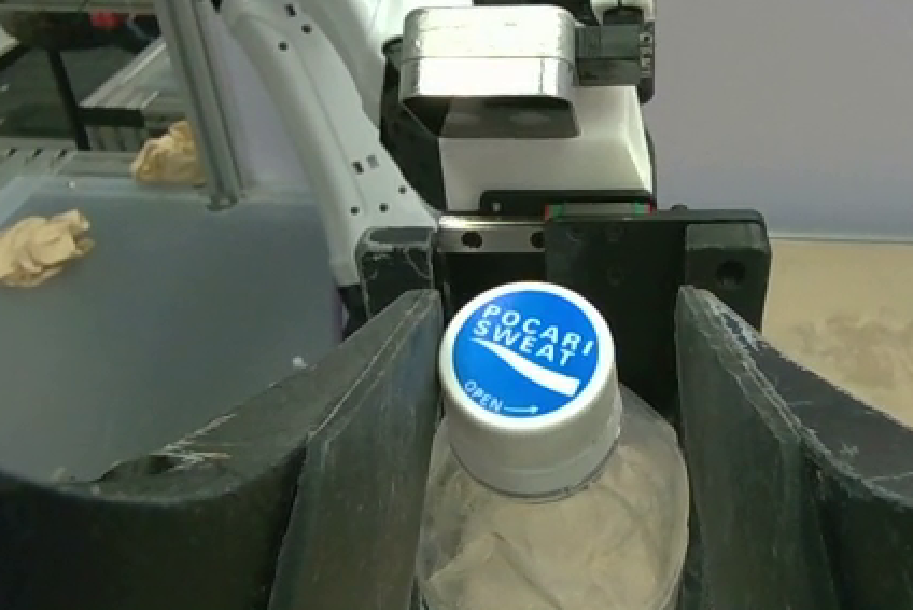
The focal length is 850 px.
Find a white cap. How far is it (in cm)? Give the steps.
Pixel: (528, 352)
Opposite edges: (518, 282), (543, 494)
Apparent span = √((543 − 518)² + (494 − 282)²) = 213 px
True span ≈ 3.5 cm
Depth = focal length × true span ÷ apparent span = 850 × 3.5 ÷ 213 = 14.0 cm
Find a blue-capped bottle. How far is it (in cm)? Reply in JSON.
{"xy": [556, 503], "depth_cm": 14.3}
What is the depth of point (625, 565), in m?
0.159
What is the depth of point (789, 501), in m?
0.072
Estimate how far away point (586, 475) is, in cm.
14.2
